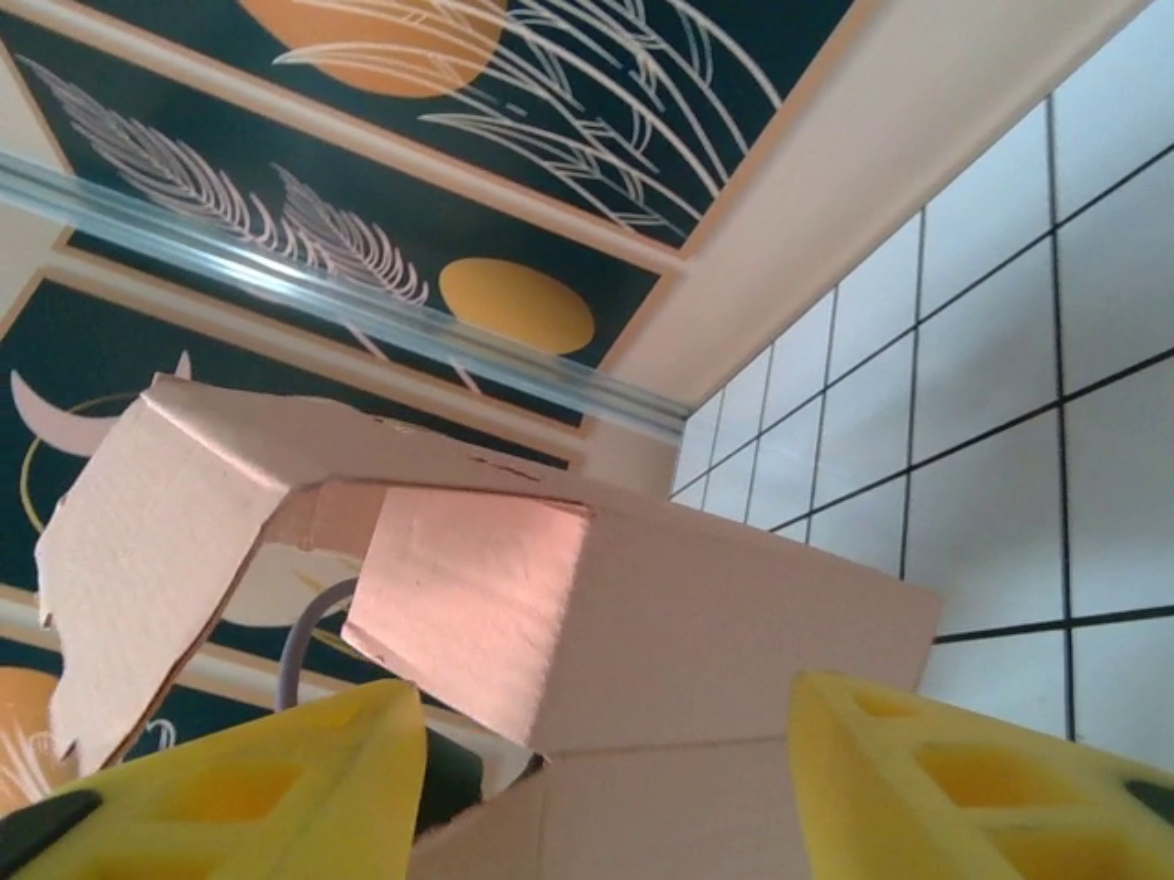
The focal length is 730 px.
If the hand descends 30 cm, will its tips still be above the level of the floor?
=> No
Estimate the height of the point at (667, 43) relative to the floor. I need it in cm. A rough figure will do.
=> 20
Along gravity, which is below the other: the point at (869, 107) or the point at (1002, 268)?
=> point at (1002, 268)
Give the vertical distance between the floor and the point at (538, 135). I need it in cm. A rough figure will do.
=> 26
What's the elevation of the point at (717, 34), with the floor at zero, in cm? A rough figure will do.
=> 17
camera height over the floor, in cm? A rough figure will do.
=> 24
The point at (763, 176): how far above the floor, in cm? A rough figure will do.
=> 9
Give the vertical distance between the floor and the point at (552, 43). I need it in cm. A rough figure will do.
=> 27
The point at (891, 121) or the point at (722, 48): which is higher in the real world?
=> point at (722, 48)
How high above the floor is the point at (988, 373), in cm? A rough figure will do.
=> 0
